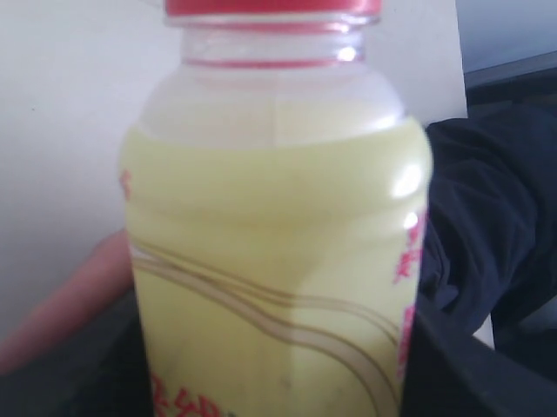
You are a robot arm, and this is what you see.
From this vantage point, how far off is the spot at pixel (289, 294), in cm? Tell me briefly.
The depth of the spot at pixel (289, 294) is 6.8 centimeters.
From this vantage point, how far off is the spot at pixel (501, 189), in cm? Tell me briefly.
The depth of the spot at pixel (501, 189) is 38.7 centimeters.
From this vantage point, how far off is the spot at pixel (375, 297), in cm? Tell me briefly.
The depth of the spot at pixel (375, 297) is 7.5 centimeters.
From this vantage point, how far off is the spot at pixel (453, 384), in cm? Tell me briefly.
The depth of the spot at pixel (453, 384) is 6.7 centimeters.
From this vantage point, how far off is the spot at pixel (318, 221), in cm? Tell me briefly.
The depth of the spot at pixel (318, 221) is 6.7 centimeters.
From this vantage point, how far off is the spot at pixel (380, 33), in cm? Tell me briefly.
The depth of the spot at pixel (380, 33) is 41.9 centimeters.
